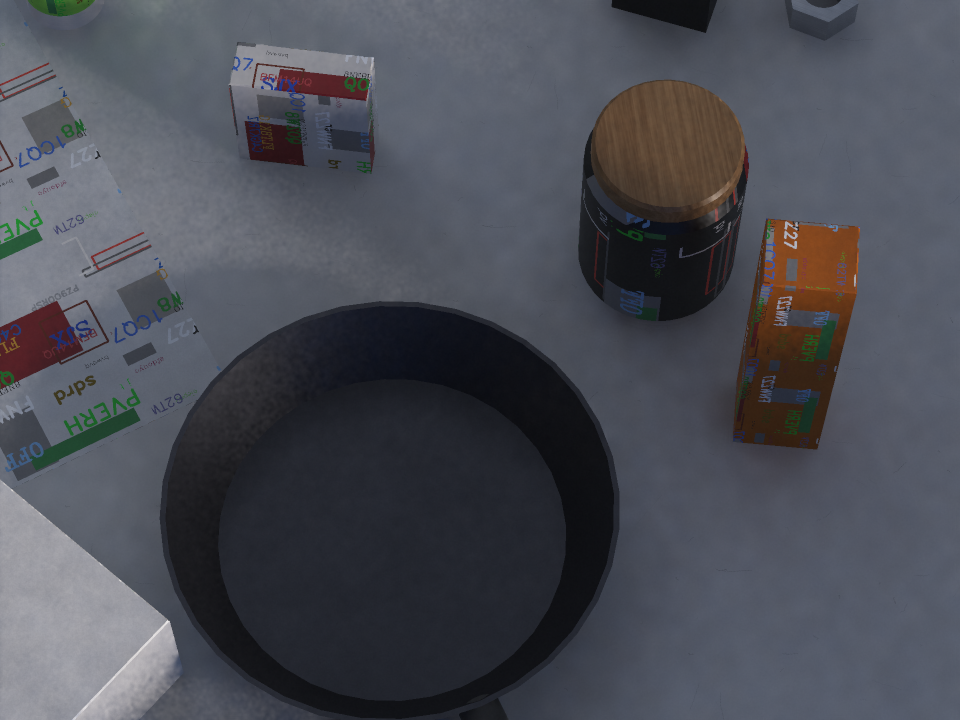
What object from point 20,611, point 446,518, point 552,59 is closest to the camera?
point 20,611

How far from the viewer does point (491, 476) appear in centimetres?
155.1

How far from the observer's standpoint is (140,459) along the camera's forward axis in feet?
5.118

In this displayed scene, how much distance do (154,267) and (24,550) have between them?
0.728 feet

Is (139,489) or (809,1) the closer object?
(139,489)

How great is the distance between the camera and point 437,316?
61.07 inches

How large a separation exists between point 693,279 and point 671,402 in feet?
0.233

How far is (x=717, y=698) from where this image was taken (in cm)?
149.9

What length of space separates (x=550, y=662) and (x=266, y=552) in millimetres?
173

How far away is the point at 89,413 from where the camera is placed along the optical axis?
5.157 ft

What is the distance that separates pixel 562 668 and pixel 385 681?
93 millimetres

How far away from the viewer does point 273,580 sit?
1.524 m

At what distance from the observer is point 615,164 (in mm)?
1497

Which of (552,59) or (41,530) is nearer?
(41,530)

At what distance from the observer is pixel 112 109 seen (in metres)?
1.657

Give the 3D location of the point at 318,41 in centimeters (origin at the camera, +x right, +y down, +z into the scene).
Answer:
(-9.4, -18.6, 167.8)

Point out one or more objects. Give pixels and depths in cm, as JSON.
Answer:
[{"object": "pan", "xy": [390, 513], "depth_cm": 154.1}, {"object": "box", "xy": [795, 332], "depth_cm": 144.0}]

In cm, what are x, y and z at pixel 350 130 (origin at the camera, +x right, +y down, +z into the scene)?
(-7.2, -12.7, 159.7)
